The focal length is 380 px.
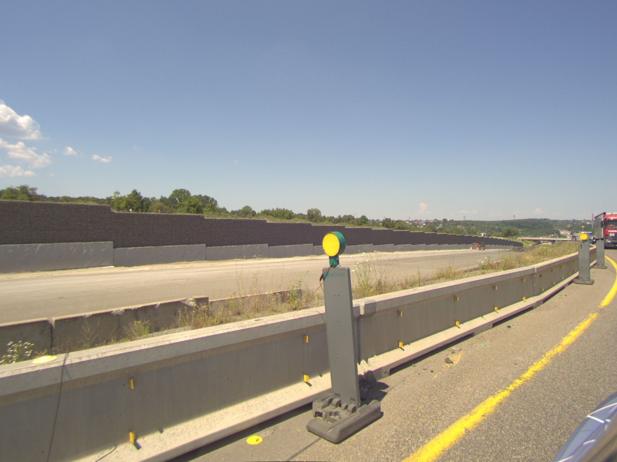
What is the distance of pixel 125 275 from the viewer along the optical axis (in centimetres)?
2435

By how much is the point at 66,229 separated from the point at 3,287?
39.6 ft

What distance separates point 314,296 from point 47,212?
23.5 m

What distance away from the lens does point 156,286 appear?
18.8 m

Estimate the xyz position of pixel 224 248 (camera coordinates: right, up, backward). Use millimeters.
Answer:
(-9356, -1886, -42201)

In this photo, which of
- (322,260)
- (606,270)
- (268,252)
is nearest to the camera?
(606,270)

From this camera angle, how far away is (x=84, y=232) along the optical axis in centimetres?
3023

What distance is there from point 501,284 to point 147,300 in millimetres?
12495

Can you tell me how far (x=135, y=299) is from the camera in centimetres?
1469

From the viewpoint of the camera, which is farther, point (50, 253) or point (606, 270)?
point (50, 253)

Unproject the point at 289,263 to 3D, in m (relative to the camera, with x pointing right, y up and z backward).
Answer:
(-1.93, -3.01, -37.26)

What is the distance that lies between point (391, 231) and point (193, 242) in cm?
5002

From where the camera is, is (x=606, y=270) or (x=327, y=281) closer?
(x=606, y=270)

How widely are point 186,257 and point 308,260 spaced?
13.1 meters

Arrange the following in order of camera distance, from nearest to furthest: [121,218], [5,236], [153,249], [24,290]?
[24,290]
[5,236]
[121,218]
[153,249]

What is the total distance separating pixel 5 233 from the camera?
25917 mm

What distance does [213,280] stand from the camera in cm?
2171

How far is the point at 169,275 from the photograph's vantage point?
78.6 feet

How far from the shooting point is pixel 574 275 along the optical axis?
1223 centimetres

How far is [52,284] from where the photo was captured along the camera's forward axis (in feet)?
62.3

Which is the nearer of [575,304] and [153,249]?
[575,304]

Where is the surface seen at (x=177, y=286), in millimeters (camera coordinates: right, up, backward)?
(-6542, -2656, -18756)

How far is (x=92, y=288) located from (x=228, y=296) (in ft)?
23.5
